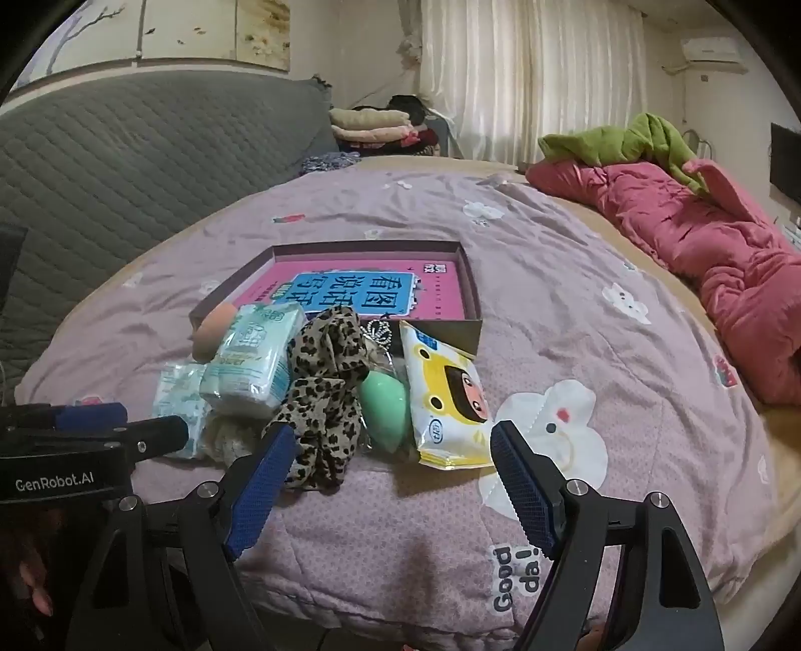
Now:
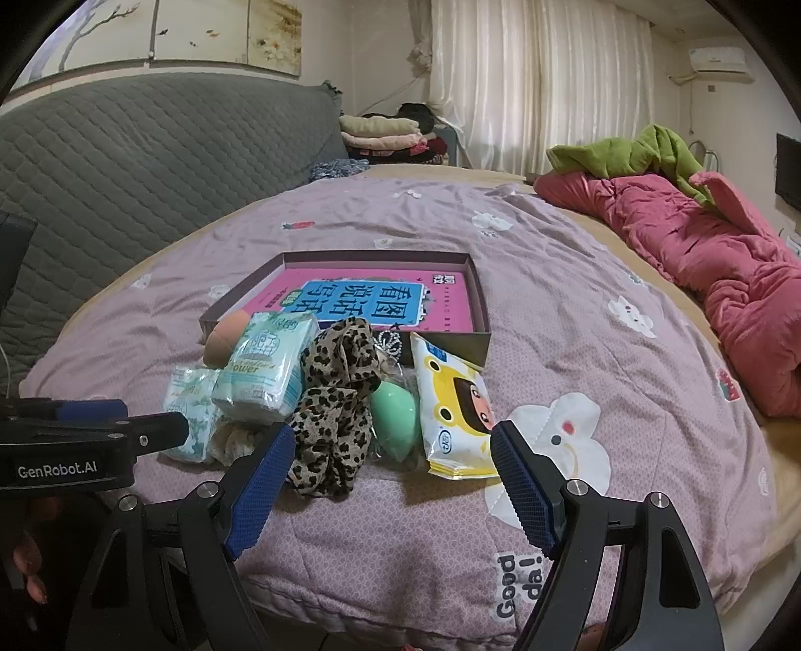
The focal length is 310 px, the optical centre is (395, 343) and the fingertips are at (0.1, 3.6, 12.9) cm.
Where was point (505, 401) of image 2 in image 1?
[498, 389]
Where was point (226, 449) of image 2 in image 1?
[216, 444]
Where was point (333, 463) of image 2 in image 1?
[322, 455]
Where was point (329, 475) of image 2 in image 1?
[319, 468]
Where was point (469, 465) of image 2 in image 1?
[462, 455]
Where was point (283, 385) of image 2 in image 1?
[269, 376]
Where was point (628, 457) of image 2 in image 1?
[625, 445]
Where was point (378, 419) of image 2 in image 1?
[368, 409]
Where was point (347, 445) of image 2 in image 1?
[336, 436]
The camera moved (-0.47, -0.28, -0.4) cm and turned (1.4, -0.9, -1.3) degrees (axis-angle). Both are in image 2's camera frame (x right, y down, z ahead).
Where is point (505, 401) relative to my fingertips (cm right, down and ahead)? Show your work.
Match in image 1: (498, 389)
Lens distortion: small
With the camera's turn undone = (498, 389) rotated by (-1.4, 0.9, 1.3) degrees = (503, 399)
Disparity in x = 503 − 505 = -2 px, too small to triangulate
Depth ≈ 24.2 cm
Right of the camera ≈ 9.1 cm
Down from the camera ≈ 4.8 cm
From the fingertips = (right, down, depth) − fingertips = (9.1, 4.8, 24.2) − (0.1, 3.6, 12.9) = (9.0, 1.2, 11.3) cm
Would the fingertips close on that exact spot? no
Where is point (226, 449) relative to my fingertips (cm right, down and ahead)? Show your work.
Match in image 1: (216, 444)
Lens distortion: too large to triangulate
Depth ≈ 18.2 cm
Right of the camera ≈ -11.7 cm
Down from the camera ≈ 7.3 cm
From the fingertips = (right, down, depth) − fingertips = (-11.7, 7.3, 18.2) − (0.1, 3.6, 12.9) = (-11.8, 3.7, 5.3) cm
Would the fingertips close on that exact spot? no
